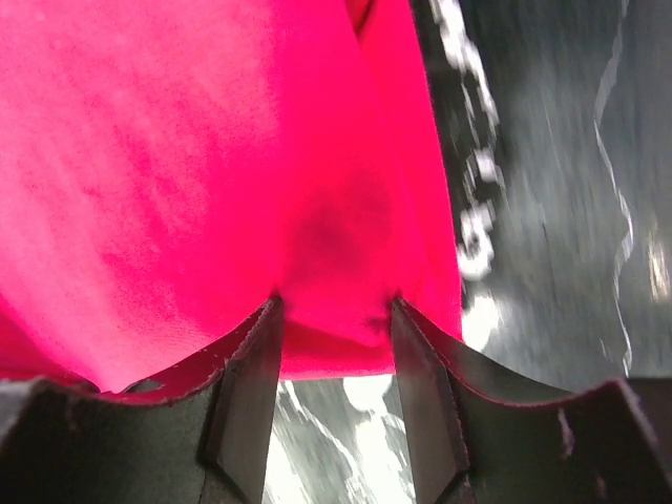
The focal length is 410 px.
**Question:** does the gripper's pointing line pass within 0.03 m of the cloth seen at (211, 156)
True or false?
**Answer:** false

**Question:** Along the approach direction, how far is the cloth seen at (211, 156) past the fingertips?
**Answer:** 0.028 m more.

